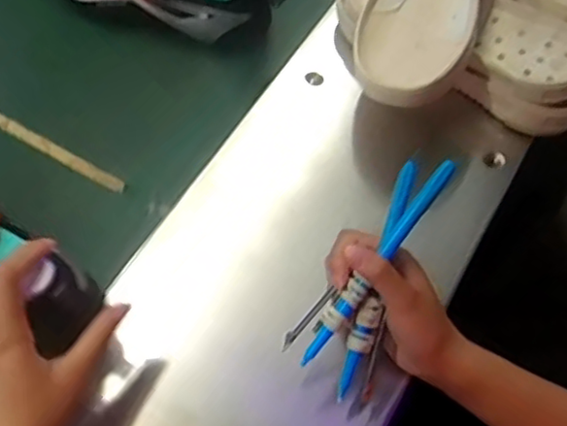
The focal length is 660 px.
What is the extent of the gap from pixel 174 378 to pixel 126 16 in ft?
1.207

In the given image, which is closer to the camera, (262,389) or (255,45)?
(262,389)

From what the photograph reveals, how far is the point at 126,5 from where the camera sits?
2.152 ft

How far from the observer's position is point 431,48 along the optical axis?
22.24 inches

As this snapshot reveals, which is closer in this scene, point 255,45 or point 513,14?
point 513,14

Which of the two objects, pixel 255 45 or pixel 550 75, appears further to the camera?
pixel 255 45

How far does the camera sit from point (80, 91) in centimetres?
62.9

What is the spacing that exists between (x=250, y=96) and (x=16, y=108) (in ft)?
0.734

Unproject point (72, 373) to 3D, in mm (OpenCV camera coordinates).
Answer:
(-133, 101, 414)

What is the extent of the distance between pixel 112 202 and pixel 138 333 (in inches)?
4.67

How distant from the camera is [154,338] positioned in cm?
56.5

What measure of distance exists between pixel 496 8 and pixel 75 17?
41.0 centimetres

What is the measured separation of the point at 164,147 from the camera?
599 millimetres

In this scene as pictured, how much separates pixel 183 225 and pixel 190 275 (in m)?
0.044

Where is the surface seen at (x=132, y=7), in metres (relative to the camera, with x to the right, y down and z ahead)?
(-0.150, -0.204, 0.654)

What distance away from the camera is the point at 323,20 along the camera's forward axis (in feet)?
2.137

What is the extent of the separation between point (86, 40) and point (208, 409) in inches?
15.19

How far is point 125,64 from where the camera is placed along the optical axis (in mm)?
632

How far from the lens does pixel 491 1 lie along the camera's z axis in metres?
0.586

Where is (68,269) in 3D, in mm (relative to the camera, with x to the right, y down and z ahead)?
(-153, 40, 469)

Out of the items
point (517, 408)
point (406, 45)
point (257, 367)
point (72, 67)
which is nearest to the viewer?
point (517, 408)

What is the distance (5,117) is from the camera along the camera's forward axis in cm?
62.4

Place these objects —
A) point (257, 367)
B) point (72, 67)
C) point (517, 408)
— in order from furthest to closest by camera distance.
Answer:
point (72, 67) → point (257, 367) → point (517, 408)
